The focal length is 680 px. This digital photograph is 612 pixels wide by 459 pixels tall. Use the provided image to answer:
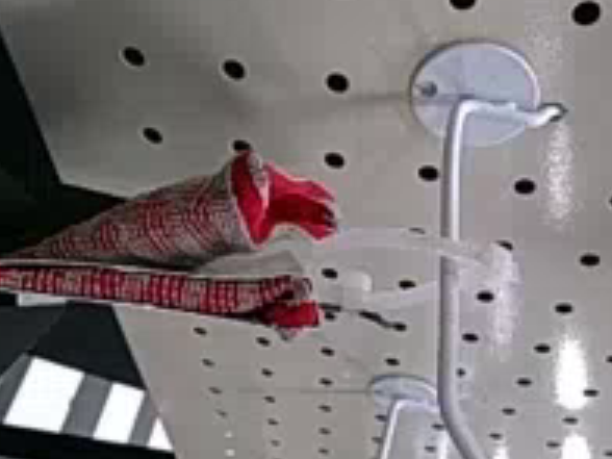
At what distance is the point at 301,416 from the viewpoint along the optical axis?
35.7 centimetres

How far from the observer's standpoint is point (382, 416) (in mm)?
339

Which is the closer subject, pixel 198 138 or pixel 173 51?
pixel 173 51

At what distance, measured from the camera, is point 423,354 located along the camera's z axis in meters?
0.286

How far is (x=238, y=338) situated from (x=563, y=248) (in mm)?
150

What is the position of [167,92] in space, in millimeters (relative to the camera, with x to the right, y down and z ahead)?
(-41, -40, 204)

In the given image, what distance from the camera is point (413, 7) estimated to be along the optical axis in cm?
16.7

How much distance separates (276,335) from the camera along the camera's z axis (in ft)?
0.975

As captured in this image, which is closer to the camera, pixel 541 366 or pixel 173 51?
pixel 173 51

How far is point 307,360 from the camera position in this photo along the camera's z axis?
1.016ft

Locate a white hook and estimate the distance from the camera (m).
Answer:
[451, 307], 0.142 m

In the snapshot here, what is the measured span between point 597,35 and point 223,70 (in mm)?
98

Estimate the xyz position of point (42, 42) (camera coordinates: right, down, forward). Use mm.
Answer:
(-75, -53, 199)

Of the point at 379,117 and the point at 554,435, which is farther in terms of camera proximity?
the point at 554,435

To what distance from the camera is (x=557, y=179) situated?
19.8cm

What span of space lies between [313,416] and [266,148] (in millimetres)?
190

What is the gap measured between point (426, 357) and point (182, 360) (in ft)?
0.402

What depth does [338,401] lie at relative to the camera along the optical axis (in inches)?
13.21
